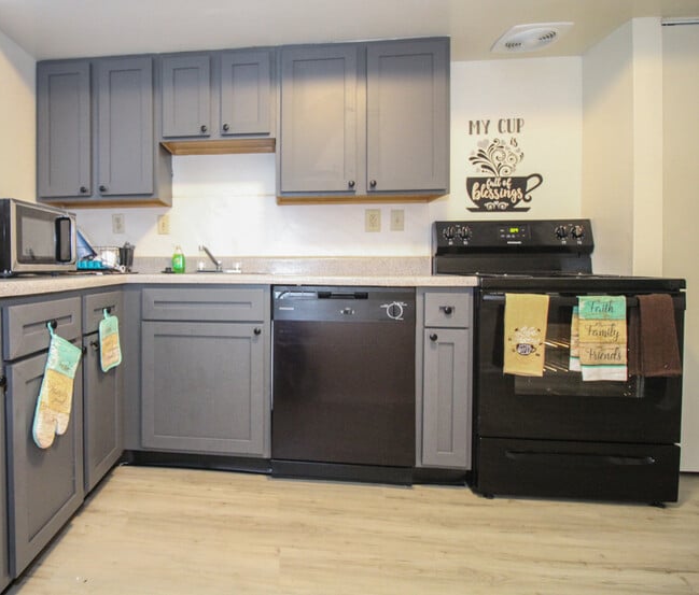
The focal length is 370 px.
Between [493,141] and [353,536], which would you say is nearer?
[353,536]

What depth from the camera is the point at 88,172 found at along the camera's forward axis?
2.05 m

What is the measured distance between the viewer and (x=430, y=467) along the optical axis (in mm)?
1636

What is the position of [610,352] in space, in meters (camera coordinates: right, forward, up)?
(1.02, 1.45, -0.21)

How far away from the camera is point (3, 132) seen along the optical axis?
6.19ft

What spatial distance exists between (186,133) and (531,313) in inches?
75.8

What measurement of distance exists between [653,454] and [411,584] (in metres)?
1.13

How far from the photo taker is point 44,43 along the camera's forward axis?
1.93m

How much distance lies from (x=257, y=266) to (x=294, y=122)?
2.70 feet

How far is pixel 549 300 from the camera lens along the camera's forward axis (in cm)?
149

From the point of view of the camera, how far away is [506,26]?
1.84 metres

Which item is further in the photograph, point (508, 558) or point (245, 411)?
point (245, 411)

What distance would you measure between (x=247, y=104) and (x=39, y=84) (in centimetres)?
119

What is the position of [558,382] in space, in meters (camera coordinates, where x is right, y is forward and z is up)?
(0.86, 1.52, -0.35)

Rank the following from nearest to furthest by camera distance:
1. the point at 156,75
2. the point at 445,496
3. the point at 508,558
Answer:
the point at 508,558
the point at 445,496
the point at 156,75

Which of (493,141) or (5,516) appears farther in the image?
(493,141)

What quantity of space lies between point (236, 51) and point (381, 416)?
6.56 feet

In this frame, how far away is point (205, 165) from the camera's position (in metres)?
2.25

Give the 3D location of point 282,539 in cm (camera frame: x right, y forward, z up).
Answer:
(-24, 132, -86)

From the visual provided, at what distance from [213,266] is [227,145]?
0.70m

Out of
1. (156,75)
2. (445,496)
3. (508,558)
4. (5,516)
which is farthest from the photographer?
(156,75)

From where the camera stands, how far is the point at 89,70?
6.66 ft

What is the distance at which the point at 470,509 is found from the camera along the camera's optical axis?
59.2 inches
